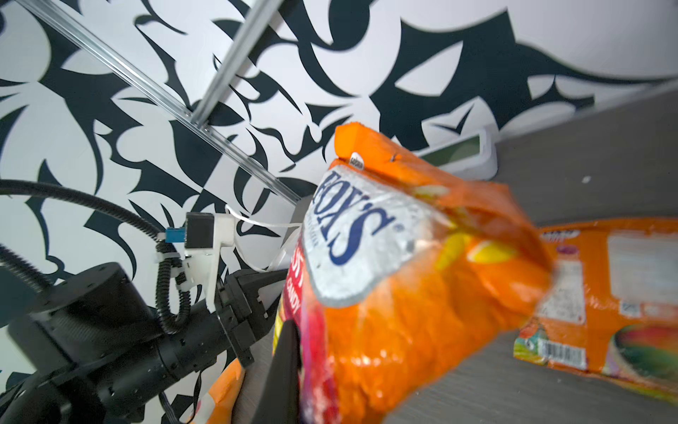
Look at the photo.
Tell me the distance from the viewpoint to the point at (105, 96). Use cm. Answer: The distance from the camera to the point at (105, 96) is 59.8cm.
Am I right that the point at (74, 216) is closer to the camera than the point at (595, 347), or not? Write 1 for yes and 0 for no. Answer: 0
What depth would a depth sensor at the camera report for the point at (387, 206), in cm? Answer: The point at (387, 206) appears at a camera distance of 7.4cm.
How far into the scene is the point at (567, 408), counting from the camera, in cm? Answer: The camera is separated from the point at (567, 408) by 23.6cm.
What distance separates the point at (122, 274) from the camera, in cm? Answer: The camera depth at the point at (122, 274) is 21.1cm.
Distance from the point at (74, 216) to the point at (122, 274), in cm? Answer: The distance from the point at (122, 274) to the point at (74, 216) is 51.1cm.
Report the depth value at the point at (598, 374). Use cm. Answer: Measured from the camera, the point at (598, 374) is 22.0cm away.
